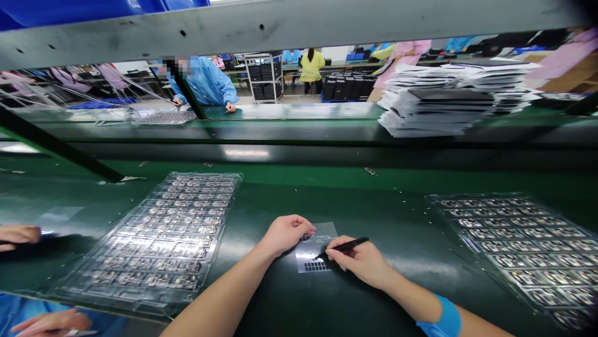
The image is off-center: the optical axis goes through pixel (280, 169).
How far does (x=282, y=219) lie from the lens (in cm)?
32.6

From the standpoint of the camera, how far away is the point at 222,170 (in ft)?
1.890

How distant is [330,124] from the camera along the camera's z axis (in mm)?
840

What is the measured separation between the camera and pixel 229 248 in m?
0.349

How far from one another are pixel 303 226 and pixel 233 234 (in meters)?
0.181

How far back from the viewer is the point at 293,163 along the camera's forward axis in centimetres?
61.4

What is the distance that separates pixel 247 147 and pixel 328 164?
0.392m

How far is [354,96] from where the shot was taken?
119.15 inches

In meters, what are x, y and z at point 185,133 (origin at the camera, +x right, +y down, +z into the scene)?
(-0.729, -0.363, 1.144)

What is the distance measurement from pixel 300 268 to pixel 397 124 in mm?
814

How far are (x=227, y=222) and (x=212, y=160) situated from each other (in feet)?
1.238

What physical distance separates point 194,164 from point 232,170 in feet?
0.607

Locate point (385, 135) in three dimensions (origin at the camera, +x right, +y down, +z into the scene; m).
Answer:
(0.559, -0.242, 0.786)

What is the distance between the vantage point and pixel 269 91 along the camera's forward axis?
119.13 inches

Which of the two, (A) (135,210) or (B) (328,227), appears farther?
(A) (135,210)

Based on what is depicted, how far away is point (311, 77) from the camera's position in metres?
3.224

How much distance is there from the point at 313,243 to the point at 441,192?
0.428 m

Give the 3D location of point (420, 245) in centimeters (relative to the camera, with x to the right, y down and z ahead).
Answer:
(31.0, 22.2, 32.8)

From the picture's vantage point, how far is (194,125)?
3.413ft
